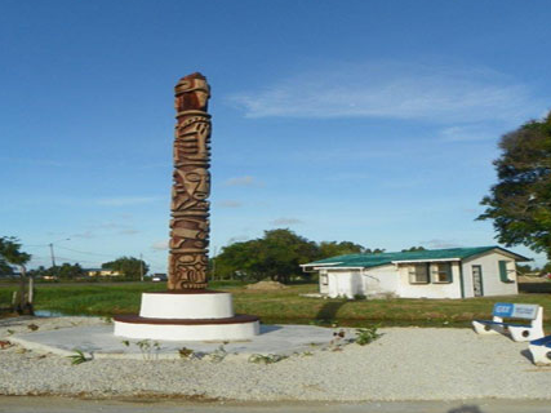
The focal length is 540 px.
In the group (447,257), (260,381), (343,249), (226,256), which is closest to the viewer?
(260,381)

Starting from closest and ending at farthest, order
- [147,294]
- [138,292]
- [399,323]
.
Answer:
1. [147,294]
2. [399,323]
3. [138,292]

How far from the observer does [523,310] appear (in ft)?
42.2

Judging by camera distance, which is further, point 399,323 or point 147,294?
point 399,323

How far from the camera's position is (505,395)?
7.38 meters

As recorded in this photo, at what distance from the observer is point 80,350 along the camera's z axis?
9.36 metres

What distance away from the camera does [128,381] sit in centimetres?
768

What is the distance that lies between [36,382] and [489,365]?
7303 millimetres

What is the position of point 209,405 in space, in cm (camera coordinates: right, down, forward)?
(-82, 247, 668)

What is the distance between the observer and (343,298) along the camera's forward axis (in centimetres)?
3008

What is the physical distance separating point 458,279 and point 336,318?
942 centimetres

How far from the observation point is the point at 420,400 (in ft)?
23.3

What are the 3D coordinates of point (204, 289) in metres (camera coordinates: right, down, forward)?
(-1.66, 1.94, 12.54)

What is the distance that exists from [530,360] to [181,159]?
329 inches

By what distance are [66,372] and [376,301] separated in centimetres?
2145

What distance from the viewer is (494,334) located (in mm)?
13757

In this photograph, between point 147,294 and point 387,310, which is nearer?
point 147,294

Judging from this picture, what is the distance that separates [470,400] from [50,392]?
549 centimetres

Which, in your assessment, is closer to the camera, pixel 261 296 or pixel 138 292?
pixel 261 296

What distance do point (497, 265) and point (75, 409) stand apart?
2997 cm

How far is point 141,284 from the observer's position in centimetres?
6067

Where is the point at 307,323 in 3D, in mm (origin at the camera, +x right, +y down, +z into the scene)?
(1235, 4533, 21136)

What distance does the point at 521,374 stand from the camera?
344 inches
